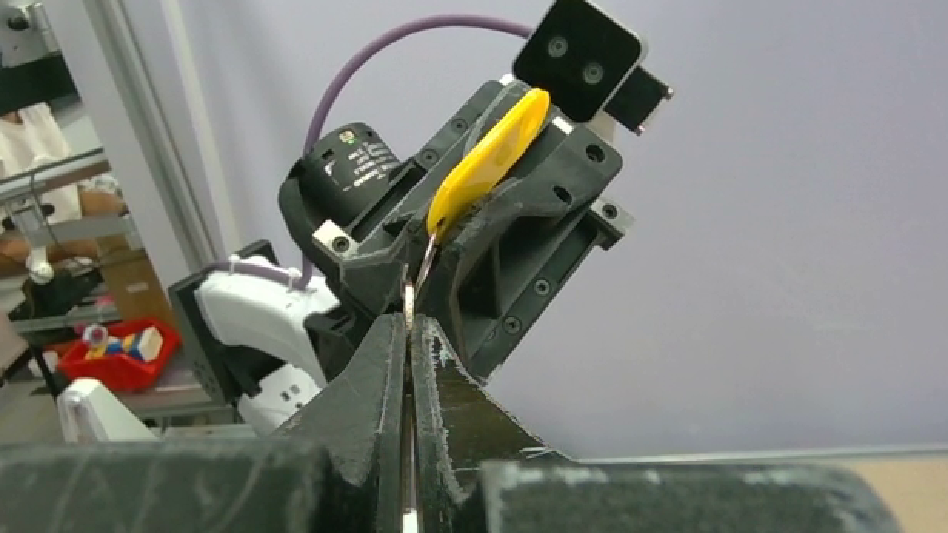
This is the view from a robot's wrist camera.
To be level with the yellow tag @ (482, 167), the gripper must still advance 4 cm.
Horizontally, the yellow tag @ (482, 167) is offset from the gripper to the right.
